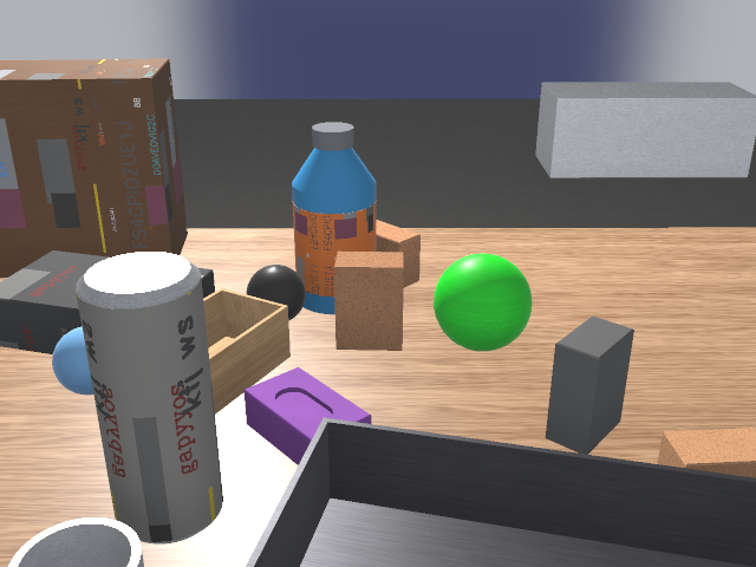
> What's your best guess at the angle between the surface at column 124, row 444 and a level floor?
about 90°
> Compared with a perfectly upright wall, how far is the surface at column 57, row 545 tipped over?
about 0°
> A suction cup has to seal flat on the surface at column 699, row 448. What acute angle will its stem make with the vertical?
about 0°
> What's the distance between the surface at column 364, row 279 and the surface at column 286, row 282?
about 7 centimetres
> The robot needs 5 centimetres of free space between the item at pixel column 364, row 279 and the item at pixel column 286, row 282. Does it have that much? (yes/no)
no
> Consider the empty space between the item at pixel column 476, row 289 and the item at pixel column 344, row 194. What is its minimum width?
about 7 centimetres
